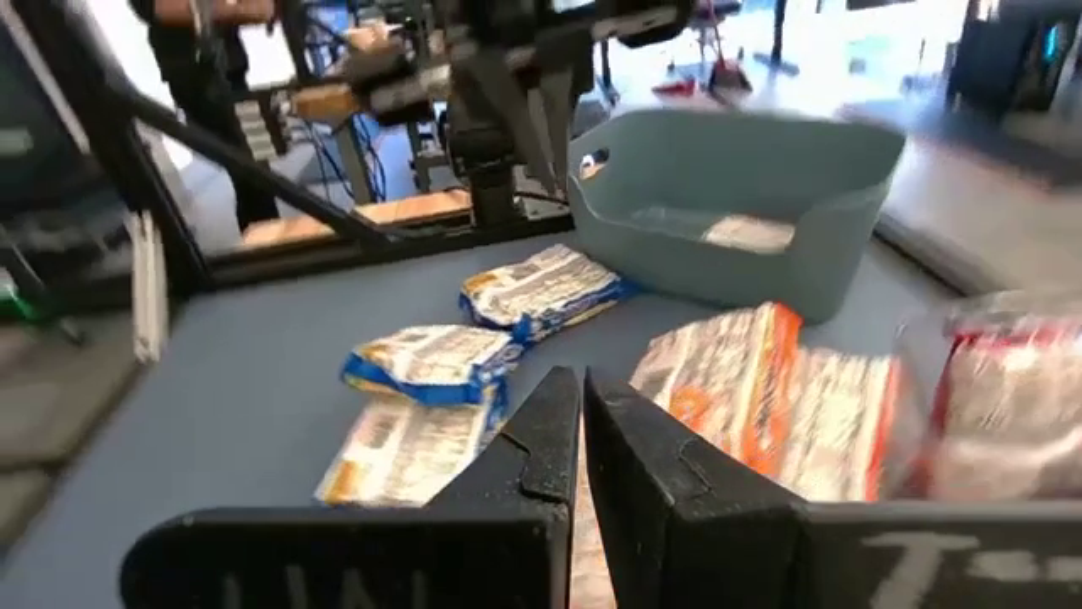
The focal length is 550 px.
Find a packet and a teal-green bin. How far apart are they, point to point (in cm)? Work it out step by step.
Packet: at (535, 296), depth ≈ 48.0 cm
Teal-green bin: at (704, 166), depth ≈ 59.1 cm
Offset across the image ≈ 23.0 cm
Depth offset = 59.1 - 48.0 = 11.1 cm
Straight-line distance = √(offset across the image² + depth offset²) = √(23.0² + 11.1²) = 25.5 cm
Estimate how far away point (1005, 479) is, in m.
0.273
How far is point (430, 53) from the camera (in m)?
0.302
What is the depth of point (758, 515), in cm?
4.0
